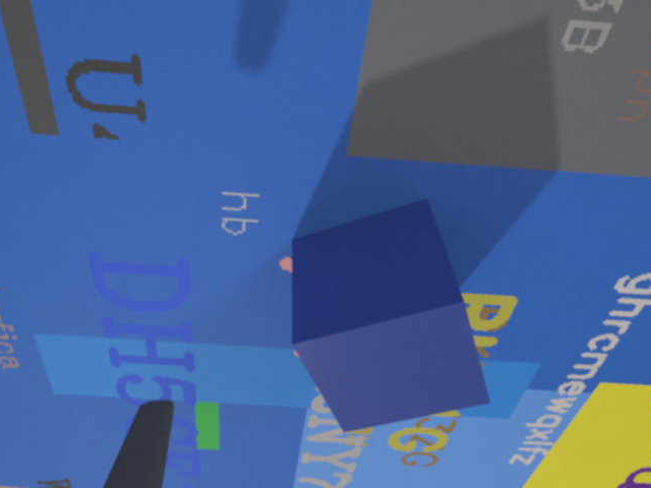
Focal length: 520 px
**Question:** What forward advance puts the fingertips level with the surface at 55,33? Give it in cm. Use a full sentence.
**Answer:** The remaining forward travel before the fingers are even with the surface at 55,33 is 5.0 cm.

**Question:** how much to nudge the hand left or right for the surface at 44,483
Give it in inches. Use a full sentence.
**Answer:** The left-right offset of the surface at 44,483 with respect to the end effector is 5.4 in left.

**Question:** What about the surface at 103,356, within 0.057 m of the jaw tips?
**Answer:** no

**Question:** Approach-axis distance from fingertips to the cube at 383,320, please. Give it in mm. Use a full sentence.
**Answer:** The remaining forward travel before the fingers are even with the cube at 383,320 is 10 mm.

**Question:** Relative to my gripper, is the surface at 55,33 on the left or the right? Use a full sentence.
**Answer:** To grasp the surface at 55,33, the jaws have to slide left.

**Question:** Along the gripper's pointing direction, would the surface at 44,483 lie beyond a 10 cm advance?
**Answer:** no

